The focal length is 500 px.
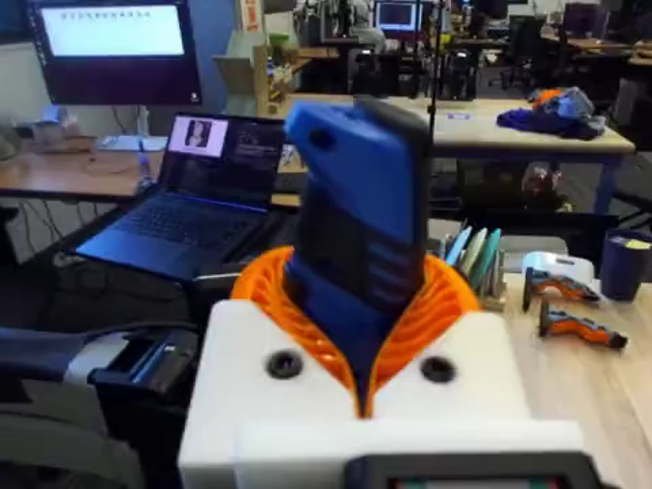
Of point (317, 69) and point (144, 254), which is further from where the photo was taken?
point (317, 69)

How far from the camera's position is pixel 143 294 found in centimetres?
254.5

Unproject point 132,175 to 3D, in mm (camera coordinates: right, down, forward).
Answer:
(-646, -231, 1700)

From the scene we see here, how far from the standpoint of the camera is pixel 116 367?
38.4 cm

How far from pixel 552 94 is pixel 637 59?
342.4cm

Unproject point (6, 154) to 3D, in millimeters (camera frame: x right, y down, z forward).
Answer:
(-1162, -330, 1872)

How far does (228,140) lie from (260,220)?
220 mm

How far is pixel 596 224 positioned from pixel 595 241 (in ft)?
0.249

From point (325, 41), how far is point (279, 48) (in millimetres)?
930

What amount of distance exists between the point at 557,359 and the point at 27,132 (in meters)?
2.141

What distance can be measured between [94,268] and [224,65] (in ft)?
4.281

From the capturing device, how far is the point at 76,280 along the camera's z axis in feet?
8.794

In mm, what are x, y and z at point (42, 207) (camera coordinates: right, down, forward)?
(-1501, -200, 2727)

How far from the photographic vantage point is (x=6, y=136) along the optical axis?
6.325 feet

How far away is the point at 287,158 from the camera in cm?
183.4

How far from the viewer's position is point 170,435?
0.373 meters

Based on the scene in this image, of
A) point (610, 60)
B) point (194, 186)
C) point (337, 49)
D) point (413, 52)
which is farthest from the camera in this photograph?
point (610, 60)

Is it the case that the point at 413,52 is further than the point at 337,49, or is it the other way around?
the point at 413,52

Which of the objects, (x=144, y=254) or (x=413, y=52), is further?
(x=413, y=52)

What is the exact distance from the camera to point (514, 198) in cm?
279.4

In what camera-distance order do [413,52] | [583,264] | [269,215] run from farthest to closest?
[413,52], [269,215], [583,264]

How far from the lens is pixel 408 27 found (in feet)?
16.197

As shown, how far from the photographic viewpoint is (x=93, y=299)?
98.49 inches
